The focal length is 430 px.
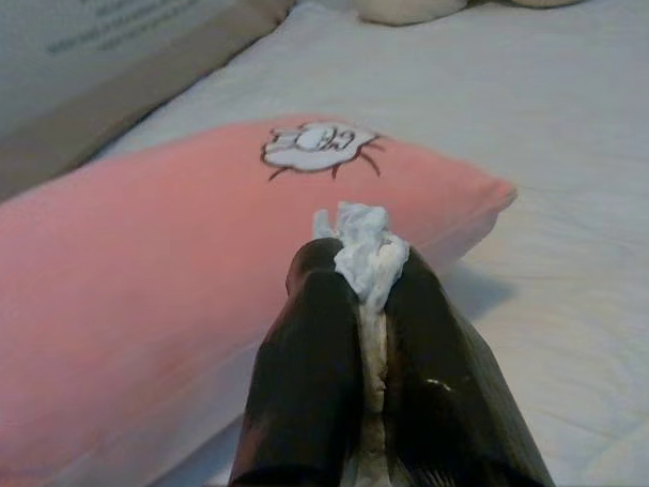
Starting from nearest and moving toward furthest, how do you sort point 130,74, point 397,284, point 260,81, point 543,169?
point 397,284, point 543,169, point 130,74, point 260,81

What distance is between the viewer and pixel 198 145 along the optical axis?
29.3cm

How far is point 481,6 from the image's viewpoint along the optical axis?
87.4cm

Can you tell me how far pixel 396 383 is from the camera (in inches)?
2.44

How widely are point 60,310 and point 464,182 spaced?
224mm

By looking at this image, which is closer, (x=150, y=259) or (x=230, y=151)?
(x=150, y=259)

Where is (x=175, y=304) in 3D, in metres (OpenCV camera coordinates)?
(-0.072, 0.030, 0.213)

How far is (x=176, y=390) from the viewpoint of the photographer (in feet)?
0.692

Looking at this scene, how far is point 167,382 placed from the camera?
20.8 centimetres

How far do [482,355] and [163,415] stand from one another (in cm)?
19.2

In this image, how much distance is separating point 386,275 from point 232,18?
3.161ft

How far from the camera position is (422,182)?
0.829 feet

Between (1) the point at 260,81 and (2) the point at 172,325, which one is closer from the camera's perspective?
(2) the point at 172,325

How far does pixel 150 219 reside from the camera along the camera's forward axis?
239 millimetres

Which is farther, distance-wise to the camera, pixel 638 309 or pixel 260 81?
pixel 260 81

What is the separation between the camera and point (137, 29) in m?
0.678

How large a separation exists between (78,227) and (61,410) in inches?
3.75

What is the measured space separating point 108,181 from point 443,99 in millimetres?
477

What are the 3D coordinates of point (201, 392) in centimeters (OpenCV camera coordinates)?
(-6.1, 7.3, 21.7)

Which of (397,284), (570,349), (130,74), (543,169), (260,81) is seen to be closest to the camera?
(397,284)

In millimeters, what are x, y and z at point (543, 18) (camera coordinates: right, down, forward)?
(397, -407, 777)

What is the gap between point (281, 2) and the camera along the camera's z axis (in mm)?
1070

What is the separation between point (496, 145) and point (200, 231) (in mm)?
385
